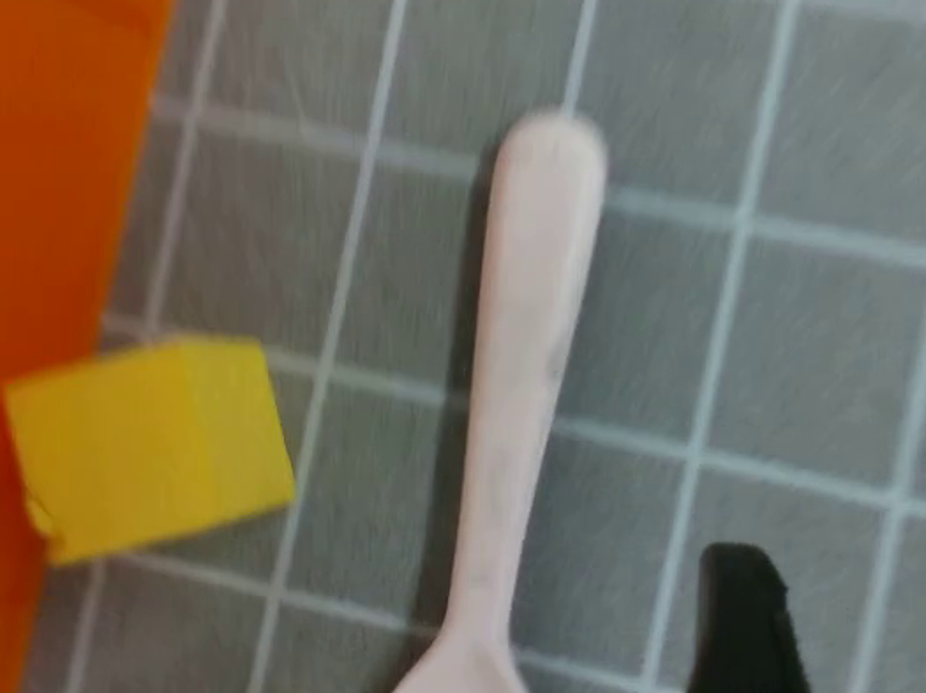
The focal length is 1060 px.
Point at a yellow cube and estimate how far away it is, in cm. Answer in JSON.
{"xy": [149, 439], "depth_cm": 18.6}
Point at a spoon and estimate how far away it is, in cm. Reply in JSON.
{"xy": [521, 378], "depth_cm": 20.5}
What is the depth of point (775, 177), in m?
0.21
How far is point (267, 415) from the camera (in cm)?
21.5
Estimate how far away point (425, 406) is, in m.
0.22
